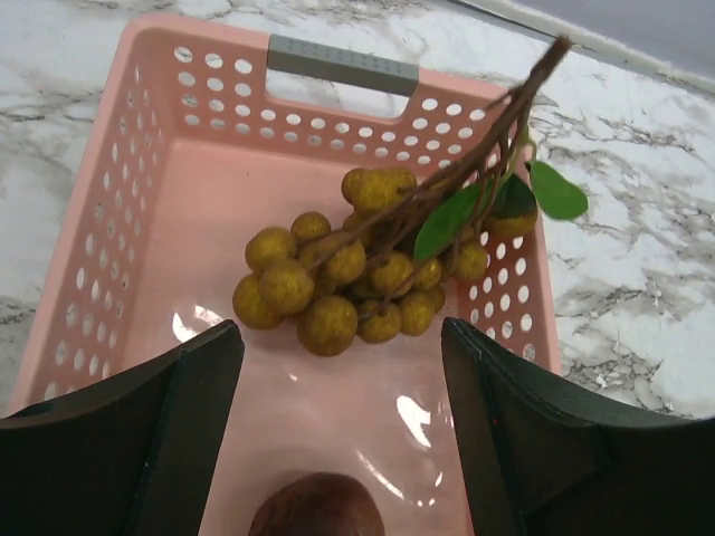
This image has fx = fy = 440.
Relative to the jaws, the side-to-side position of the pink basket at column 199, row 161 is 0.093 meters left.
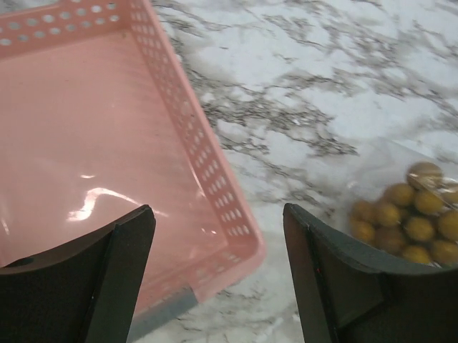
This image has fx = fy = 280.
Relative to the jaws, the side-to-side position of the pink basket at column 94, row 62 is 0.138 meters left.
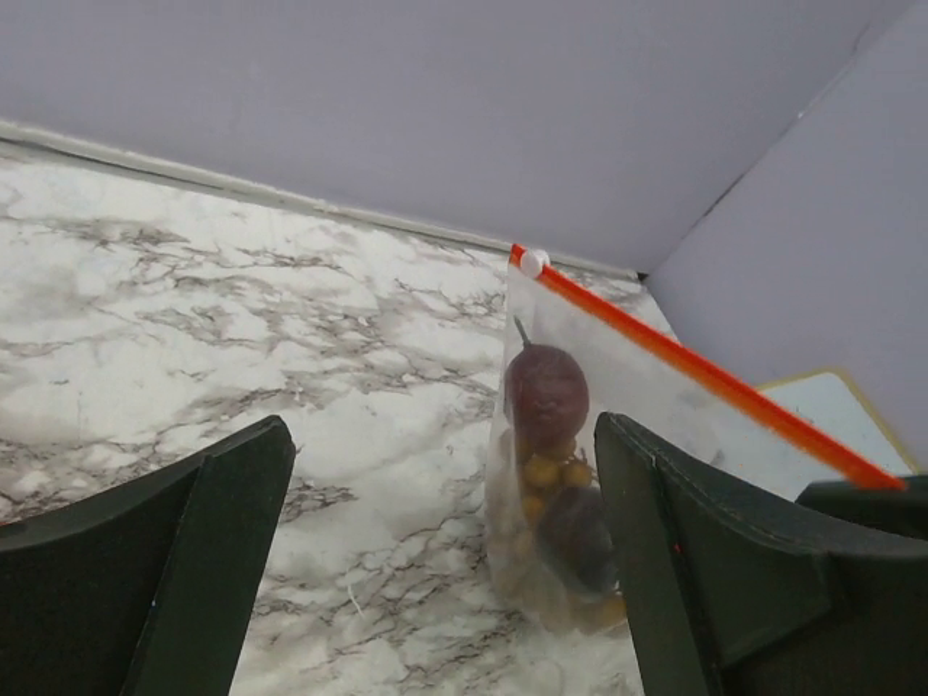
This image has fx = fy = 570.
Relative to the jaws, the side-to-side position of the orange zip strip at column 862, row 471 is 0.173 meters right.
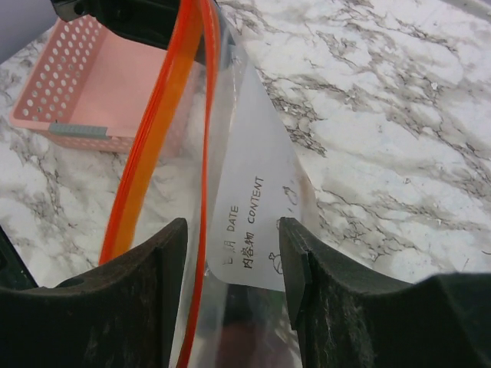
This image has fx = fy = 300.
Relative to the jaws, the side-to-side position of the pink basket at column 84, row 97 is 0.249 meters left.
